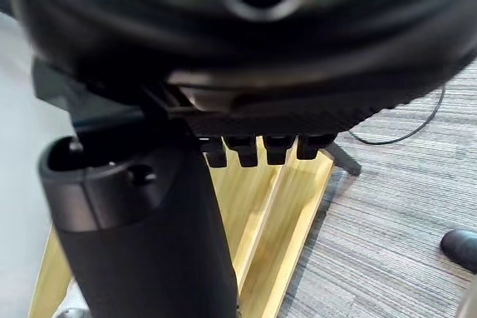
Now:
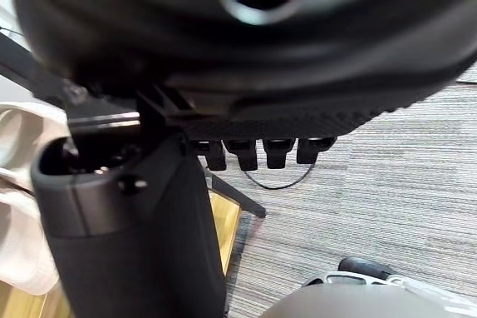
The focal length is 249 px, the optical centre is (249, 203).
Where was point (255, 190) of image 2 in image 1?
[352, 144]
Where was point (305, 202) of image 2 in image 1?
[412, 162]
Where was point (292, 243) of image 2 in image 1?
[388, 206]
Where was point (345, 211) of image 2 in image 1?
[464, 176]
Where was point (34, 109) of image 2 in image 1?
hidden
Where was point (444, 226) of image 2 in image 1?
out of view
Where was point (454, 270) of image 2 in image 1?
out of view
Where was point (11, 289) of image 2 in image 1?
hidden
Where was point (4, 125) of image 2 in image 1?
hidden
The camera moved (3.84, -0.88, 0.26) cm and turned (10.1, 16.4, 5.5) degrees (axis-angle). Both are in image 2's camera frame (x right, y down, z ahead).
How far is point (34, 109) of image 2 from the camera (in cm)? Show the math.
In image 1: hidden, so can't triangulate
Depth ≈ 26.1 cm
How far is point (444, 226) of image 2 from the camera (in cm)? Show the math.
In image 1: out of view, so can't triangulate
Depth ≈ 50.7 cm
